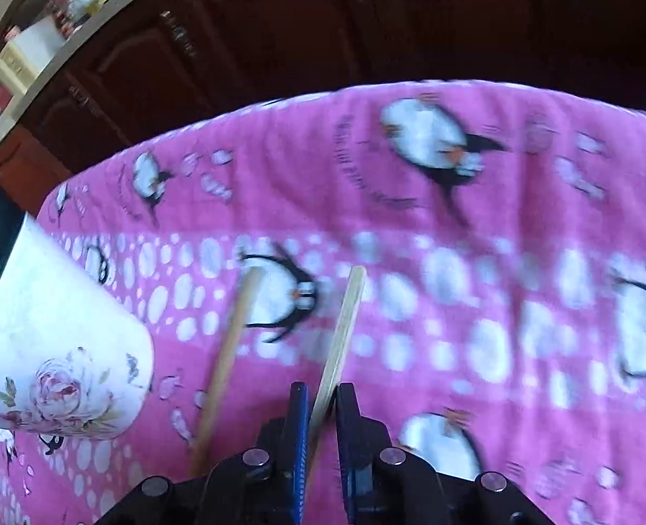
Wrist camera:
Prompt: From where this photo was taken, how far away is the flat wooden stick seen at (343, 326)?
Response: Roughly 13.7 centimetres.

Prompt: If you measured straight from the flat wooden stick seen at (343, 326) to the surface at (179, 406) with a ruler, what would you get?
Response: Roughly 9.7 centimetres.

Prompt: which is nearer, the surface at (563, 237) or the surface at (383, 249)
Response: The surface at (563, 237).

Prompt: If you measured straight from the surface at (392, 417) to the surface at (545, 112) with a ruler, what would you get?
Response: Roughly 14.9 centimetres.

Prompt: Camera distance of the surface at (545, 112)?
Response: Roughly 11.0 centimetres.

Prompt: How much distance separates the camera from the surface at (237, 280)?
Response: Roughly 17.6 centimetres.

Prompt: Please determine whether the surface at (392, 417) is closer to the camera than the surface at (215, 486). (Y/N)
Response: N.

